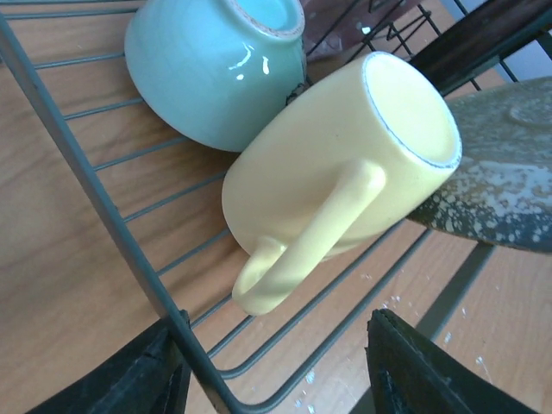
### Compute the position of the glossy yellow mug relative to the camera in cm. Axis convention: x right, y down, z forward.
(1.9, -1.3, 12.2)

